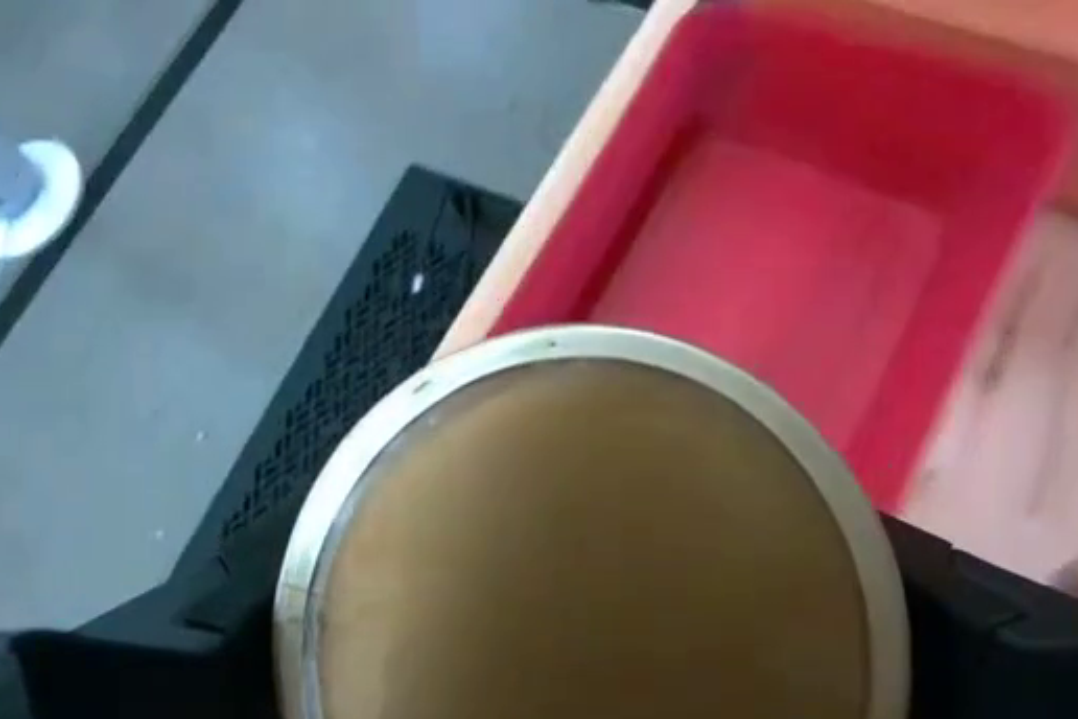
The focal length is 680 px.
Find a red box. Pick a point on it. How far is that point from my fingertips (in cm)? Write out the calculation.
Where the fingertips would meet: at (555, 500), depth ≈ 11.0 cm
Red box: at (817, 180), depth ≈ 28.2 cm
Forward = object depth − fingertip depth = 28.2 − 11.0 = 17.2 cm
Right of the fingertips ≈ 12.6 cm
Down from the fingertips ≈ -10.4 cm
Distance = √(forward² + right² + down²) = √(17.2² + 12.6² + (-10.4)²) = 23.7 cm
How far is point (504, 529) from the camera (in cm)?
7.1
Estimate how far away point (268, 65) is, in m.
1.517
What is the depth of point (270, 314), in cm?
132.0
